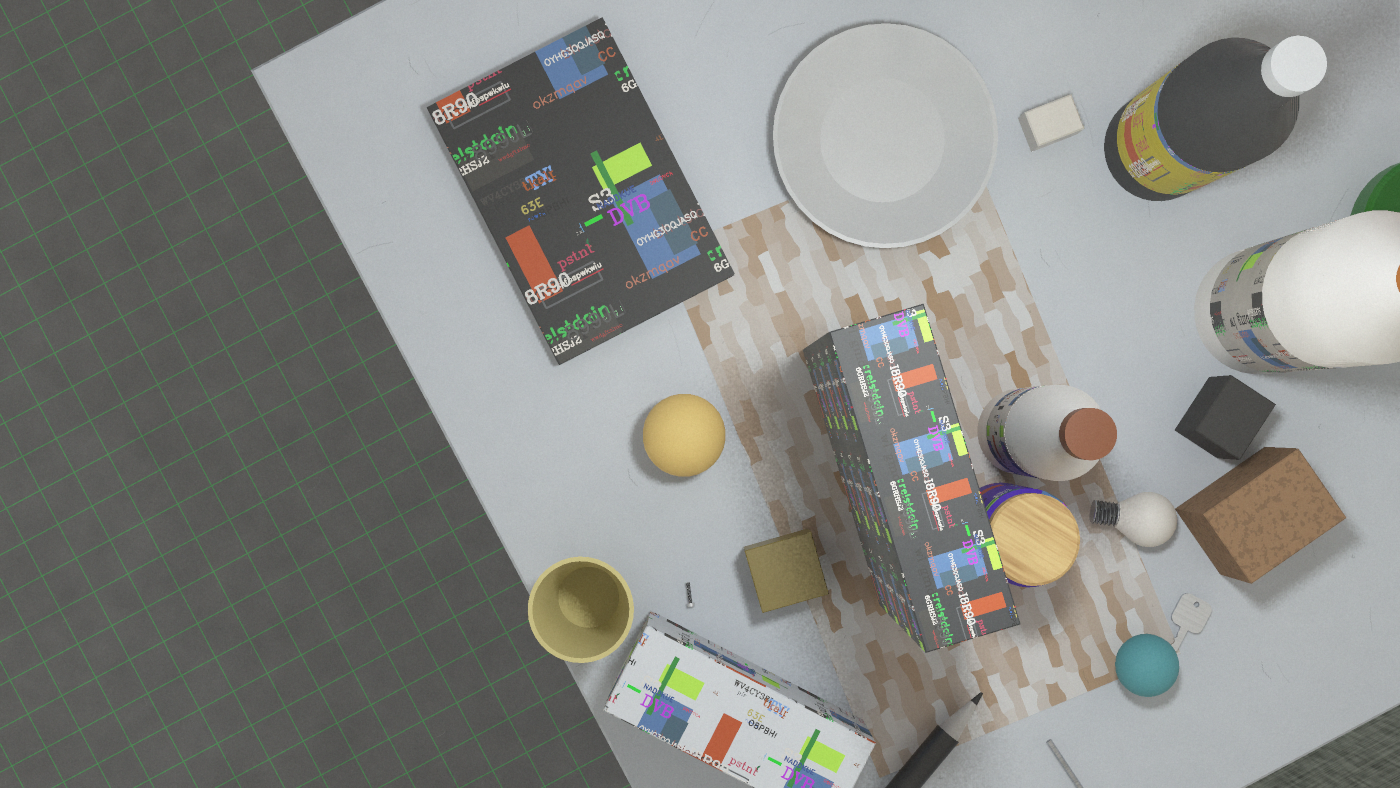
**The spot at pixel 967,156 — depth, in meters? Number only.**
1.27

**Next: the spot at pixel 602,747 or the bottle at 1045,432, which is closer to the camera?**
bottle at 1045,432

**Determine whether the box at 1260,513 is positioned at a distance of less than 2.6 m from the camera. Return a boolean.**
True

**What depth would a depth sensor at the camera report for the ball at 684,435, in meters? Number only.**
1.22

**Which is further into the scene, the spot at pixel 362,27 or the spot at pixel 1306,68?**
spot at pixel 362,27

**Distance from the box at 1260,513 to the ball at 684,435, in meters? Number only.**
0.38

